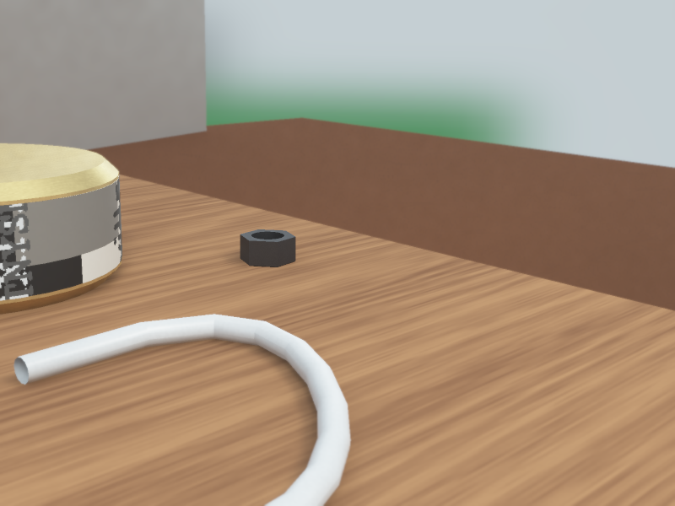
distance from camera to point (609, 226) in cm?
About 321.5 cm.
From the camera, how far is the nut seen at (267, 248) in cm?
About 28.6 cm.
distance camera point (22, 182)
Measure in cm.
About 23.3 cm.
Depth-wise, which is further back, point (19, 199) or point (437, 209)?
Point (437, 209).
Let me check the distance from the nut seen at (267, 248) to point (313, 260). Measure in cm.
About 1.9 cm.
